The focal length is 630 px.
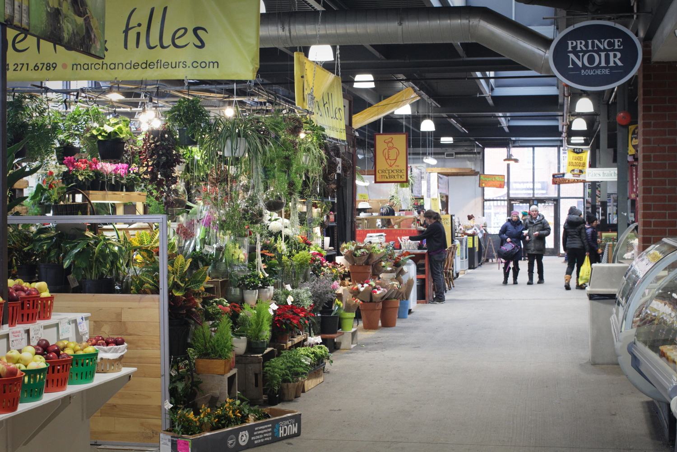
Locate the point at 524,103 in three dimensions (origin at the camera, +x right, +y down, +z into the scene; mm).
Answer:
(4626, -3041, 15672)

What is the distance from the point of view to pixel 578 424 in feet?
14.4

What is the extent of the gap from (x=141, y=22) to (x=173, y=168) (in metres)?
1.26

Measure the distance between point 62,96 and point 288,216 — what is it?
3.16m

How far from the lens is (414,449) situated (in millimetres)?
3959

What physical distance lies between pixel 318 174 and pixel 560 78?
2.46 metres

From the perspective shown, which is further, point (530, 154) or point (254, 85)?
point (530, 154)

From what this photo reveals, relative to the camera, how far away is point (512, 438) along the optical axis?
4125mm

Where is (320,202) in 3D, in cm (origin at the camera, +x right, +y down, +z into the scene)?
(-20, -27, 705)

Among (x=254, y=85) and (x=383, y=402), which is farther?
(x=254, y=85)

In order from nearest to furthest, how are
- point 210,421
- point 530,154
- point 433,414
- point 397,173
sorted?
point 210,421, point 433,414, point 397,173, point 530,154

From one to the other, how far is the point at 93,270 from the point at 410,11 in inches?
205

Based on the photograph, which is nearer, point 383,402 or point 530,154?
point 383,402

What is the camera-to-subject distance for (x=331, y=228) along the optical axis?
31.9 feet

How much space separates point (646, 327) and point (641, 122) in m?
2.96

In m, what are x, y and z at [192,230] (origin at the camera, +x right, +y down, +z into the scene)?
(-1.17, 0.03, 5.03)

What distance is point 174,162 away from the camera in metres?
5.11

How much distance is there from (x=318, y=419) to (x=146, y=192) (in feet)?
9.39

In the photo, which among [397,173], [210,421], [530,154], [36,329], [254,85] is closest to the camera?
[36,329]

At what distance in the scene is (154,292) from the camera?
408 cm

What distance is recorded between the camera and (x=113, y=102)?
6.92 m

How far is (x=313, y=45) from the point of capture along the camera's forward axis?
7.81 m

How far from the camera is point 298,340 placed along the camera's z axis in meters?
5.77
